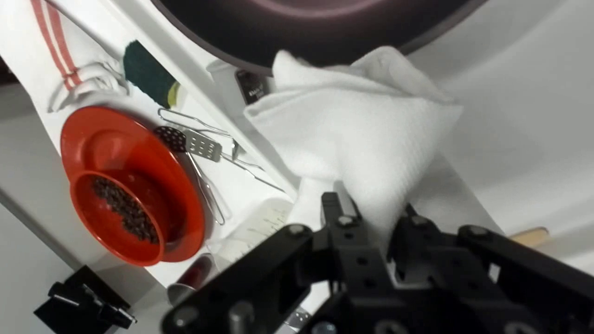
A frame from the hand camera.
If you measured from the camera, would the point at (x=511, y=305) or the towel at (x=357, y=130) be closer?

the point at (x=511, y=305)

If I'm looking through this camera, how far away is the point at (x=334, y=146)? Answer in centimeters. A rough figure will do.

15 cm

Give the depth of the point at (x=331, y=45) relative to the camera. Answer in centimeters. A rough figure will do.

26 cm

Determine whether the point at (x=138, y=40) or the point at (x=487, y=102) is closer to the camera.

the point at (x=487, y=102)

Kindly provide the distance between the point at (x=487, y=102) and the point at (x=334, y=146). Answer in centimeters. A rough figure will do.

17 cm

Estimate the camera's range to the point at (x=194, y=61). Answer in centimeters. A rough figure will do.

34 cm

